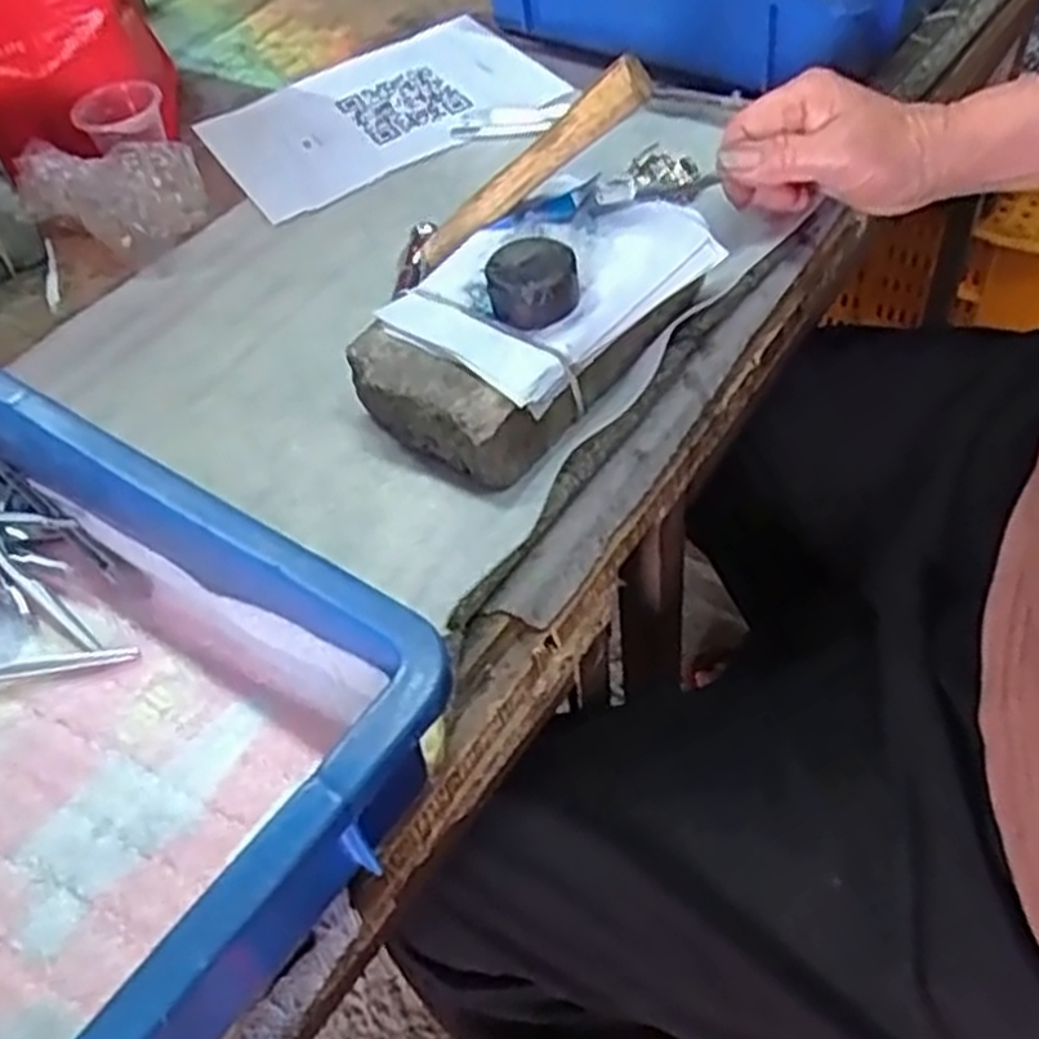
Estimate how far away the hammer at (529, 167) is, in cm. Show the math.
Edge pixels: (396, 280), (644, 69)
Physical size across the line of sight ≈ 15.4 cm
Apparent size = √((644 − 396)² + (280 − 69)²) = 326 px
Focal length ≈ 990 px
Depth = focal length × physical size ÷ apparent size = 990 × 15.4 ÷ 326 = 46.8 cm
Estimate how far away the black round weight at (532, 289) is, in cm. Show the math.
Edge pixels: (486, 283), (579, 283)
Physical size across the line of sight ≈ 4.1 cm
Apparent size = 579 − 486 = 93 px
Depth = focal length × physical size ÷ apparent size = 990 × 4.1 ÷ 93 = 43.6 cm
